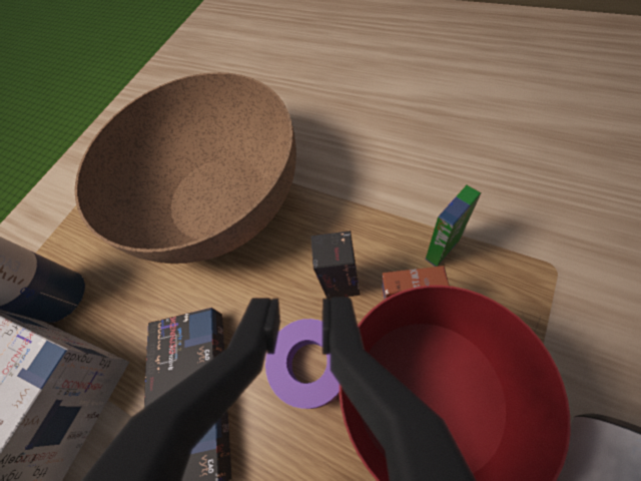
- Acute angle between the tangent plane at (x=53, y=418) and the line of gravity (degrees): 0
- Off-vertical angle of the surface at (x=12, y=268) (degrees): 0
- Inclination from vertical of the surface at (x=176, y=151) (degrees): 49
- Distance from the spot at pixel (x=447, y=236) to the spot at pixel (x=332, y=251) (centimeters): 8.5
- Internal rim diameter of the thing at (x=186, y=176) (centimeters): 19.4
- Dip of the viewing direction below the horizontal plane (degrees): 62
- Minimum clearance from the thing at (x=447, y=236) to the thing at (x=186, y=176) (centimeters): 12.2
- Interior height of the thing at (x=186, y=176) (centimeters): 7.3
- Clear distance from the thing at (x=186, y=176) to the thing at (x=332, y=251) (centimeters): 4.8
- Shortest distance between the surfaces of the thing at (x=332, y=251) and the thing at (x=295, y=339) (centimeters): 2.3
